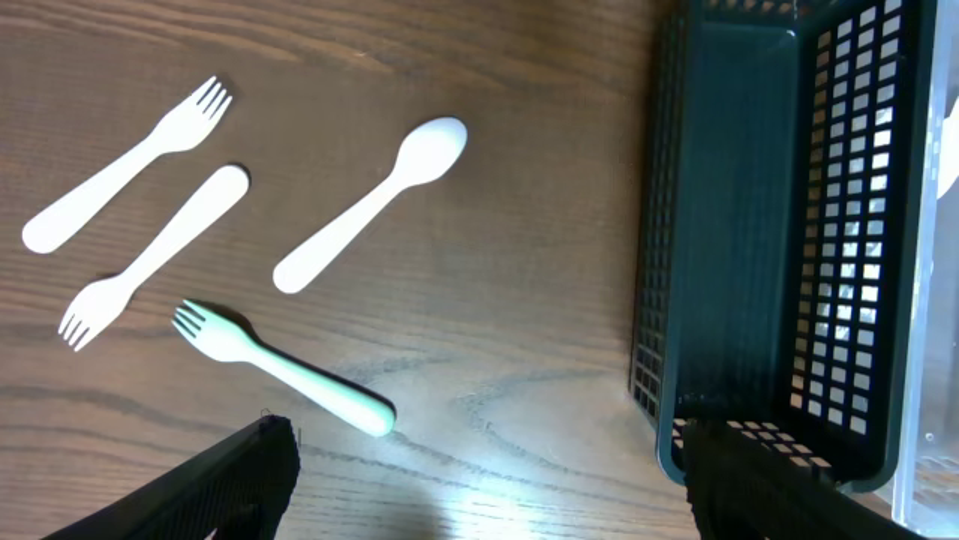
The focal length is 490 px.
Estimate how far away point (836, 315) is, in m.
0.287
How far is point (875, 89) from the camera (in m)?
0.269
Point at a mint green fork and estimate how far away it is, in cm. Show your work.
Location: (212, 332)
Opposite edges: (175, 315), (390, 428)
Span in the image = √((390 - 175)² + (428 - 315)²) = 243 px
Physical span ≈ 15.8 cm
Distance from the camera = focal length × physical span / span in the image = 490 × 15.8 / 243 = 31.9 cm
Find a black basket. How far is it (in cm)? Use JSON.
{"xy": [790, 102], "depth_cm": 32.8}
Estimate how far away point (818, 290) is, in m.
0.302
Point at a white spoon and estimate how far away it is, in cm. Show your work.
Location: (435, 143)
Opposite edges: (287, 292), (459, 121)
Span in the image = √((459 - 287)² + (292 - 121)²) = 243 px
Physical span ≈ 15.9 cm
Distance from the camera = focal length × physical span / span in the image = 490 × 15.9 / 243 = 32.1 cm
